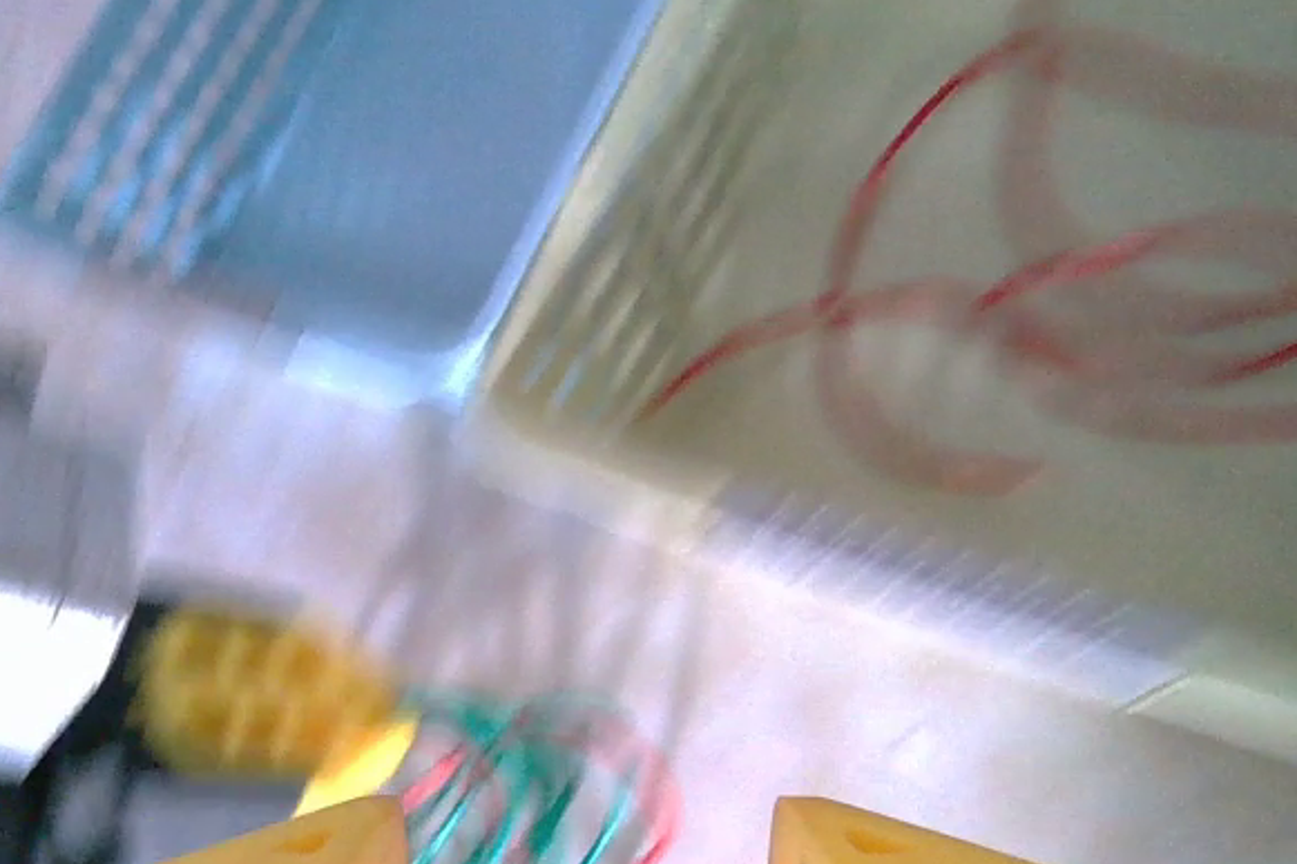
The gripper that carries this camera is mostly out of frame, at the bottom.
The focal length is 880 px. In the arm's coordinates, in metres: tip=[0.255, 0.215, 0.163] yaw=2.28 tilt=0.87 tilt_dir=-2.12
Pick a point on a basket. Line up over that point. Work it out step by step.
Basket: pixel (1135, 577)
Where the gripper would land: (785, 839)
Gap right in the picture ≈ 0.091 m
Gap up in the picture ≈ 0.060 m
Picture right, in the arm's axes = (cos(yaw), sin(yaw)) = (cos(2.28), sin(2.28)) = (-0.651, 0.759)
Picture up, in the arm's axes = (-sin(yaw), cos(yaw)) = (-0.759, -0.651)
Move = gap right · picture right + gap up · picture up = 0.091 · (-0.651, 0.759) + 0.060 · (-0.759, -0.651) = (-0.105, 0.030) m
New position = tip + move = (0.255, 0.215) + (-0.105, 0.030) = (0.150, 0.245) m
Distance to move = √((-0.105)² + 0.030²) = 0.109 m
Lined up before the move (within 0.02 m)? 0.109 ≥ 0.02, so no
